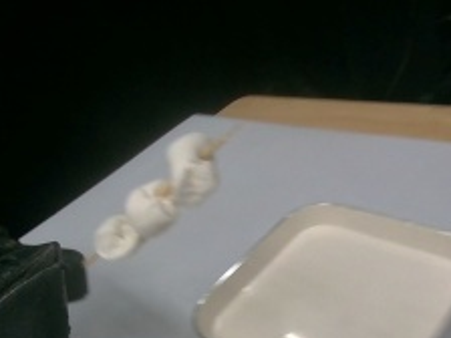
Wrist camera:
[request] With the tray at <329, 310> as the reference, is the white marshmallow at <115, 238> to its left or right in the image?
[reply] Left
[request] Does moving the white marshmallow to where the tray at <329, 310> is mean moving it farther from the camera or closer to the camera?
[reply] Farther
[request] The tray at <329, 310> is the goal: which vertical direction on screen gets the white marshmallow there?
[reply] Down
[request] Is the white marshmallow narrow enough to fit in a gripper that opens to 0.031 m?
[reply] Yes
